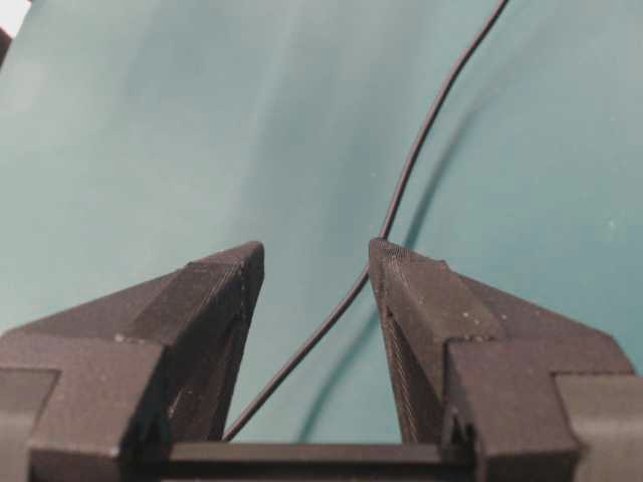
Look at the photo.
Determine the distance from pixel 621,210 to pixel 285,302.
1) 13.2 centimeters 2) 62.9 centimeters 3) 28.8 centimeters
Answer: 1
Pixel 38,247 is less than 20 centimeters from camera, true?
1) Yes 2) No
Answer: 2
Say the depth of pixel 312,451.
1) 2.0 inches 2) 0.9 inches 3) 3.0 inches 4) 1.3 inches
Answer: 3
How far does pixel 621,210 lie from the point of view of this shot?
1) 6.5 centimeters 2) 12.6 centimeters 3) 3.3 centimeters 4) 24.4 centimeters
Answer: 4
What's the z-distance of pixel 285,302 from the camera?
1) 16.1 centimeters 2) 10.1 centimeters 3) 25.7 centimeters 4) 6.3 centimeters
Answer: 3
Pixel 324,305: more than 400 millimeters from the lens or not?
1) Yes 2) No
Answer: 2
